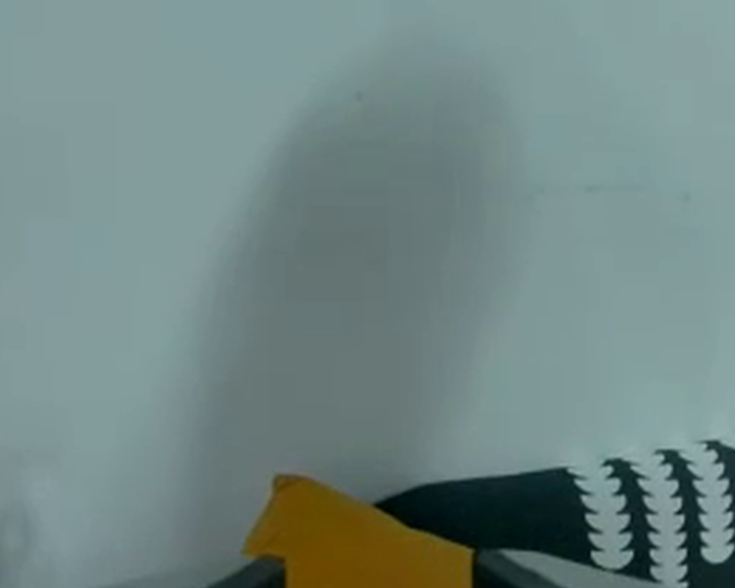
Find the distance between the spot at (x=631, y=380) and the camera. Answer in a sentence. From the lens, the spot at (x=631, y=380) is about 389 mm away.
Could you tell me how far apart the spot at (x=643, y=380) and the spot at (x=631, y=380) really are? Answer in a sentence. In the real scene, the spot at (x=643, y=380) and the spot at (x=631, y=380) are separated by 15 mm, point to point.
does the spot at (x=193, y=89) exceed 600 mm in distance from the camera no
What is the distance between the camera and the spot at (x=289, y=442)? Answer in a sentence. The camera sees the spot at (x=289, y=442) at a depth of 379 mm.
